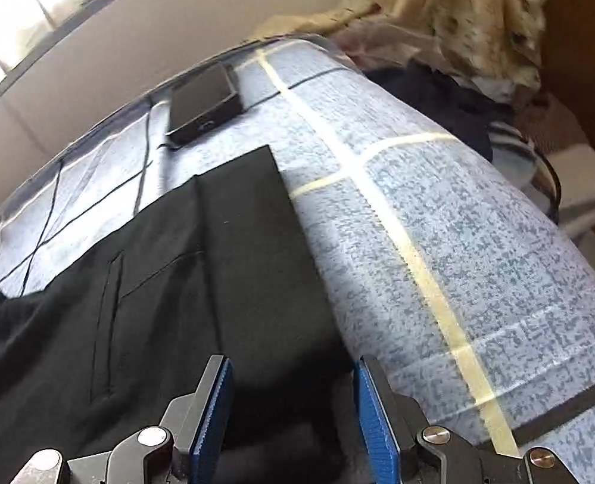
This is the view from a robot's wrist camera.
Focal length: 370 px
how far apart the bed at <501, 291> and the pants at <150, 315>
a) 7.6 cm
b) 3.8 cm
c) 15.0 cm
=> c) 15.0 cm
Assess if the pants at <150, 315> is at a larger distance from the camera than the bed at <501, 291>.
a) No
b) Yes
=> b) Yes
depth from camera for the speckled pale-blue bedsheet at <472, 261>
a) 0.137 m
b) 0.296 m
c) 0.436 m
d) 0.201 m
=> a) 0.137 m
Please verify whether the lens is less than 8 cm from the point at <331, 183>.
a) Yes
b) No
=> b) No
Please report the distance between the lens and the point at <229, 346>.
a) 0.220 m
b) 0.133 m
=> b) 0.133 m
